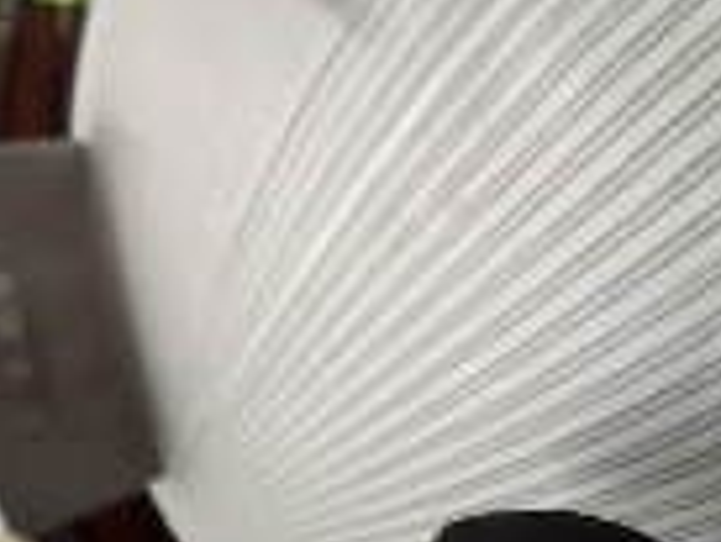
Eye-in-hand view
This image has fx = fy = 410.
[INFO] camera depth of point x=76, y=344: 12 in.
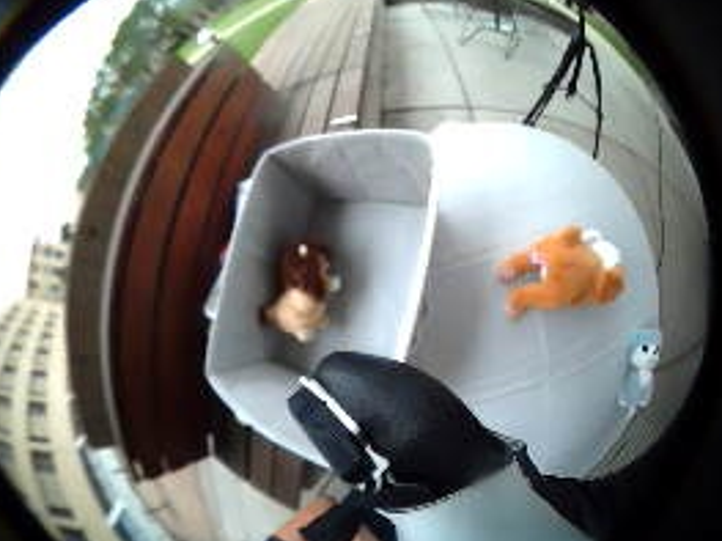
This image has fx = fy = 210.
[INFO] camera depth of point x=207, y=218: 32 in.
